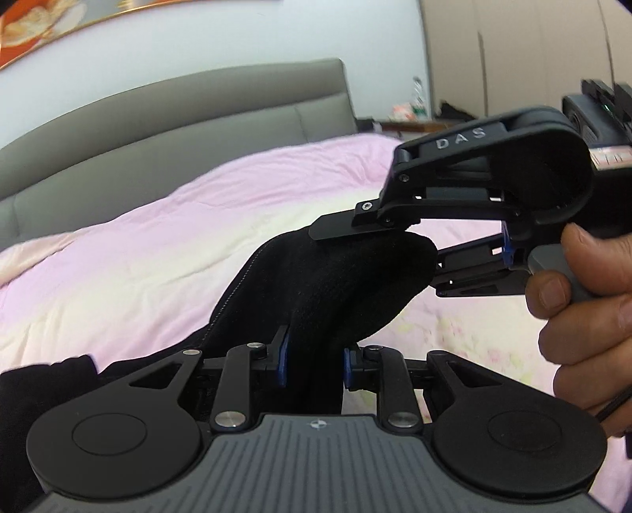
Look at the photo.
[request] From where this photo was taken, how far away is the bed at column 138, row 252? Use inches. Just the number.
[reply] 21.8
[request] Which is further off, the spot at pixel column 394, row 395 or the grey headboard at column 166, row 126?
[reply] grey headboard at column 166, row 126
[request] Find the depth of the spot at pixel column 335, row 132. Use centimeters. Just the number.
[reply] 128.1
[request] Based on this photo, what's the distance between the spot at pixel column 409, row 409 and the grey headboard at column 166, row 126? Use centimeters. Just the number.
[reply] 126.4
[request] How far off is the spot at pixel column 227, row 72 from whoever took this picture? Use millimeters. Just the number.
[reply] 1032
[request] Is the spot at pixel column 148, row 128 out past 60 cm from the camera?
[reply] yep
